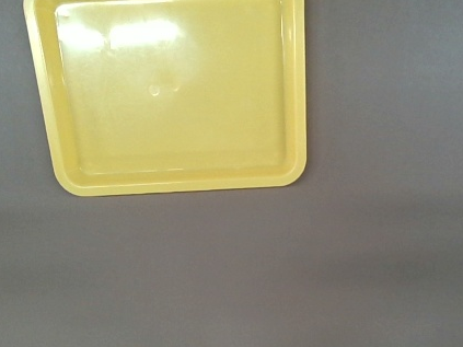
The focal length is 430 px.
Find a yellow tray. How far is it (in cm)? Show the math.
Location: (170, 71)
Edges: (38, 87), (305, 73)
Apparent size = sqrt((305 - 38)^2 + (87 - 73)^2) = 267 px
Physical size ≈ 33.5 cm
Distance = focal length * physical size / apparent size = 430 * 33.5 / 267 = 54.0 cm
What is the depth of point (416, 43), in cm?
54.5
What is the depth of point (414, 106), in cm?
56.8
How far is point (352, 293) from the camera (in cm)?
64.6
